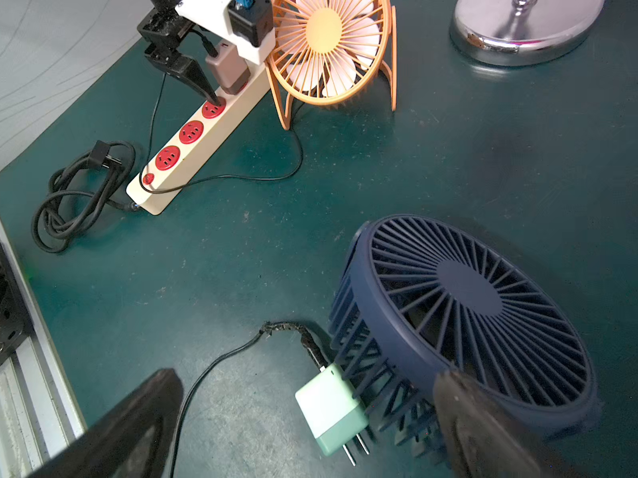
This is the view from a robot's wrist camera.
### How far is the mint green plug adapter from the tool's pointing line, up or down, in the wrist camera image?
0.115m down

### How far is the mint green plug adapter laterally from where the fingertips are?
0.024m right

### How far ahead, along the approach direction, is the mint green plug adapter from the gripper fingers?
0.062m

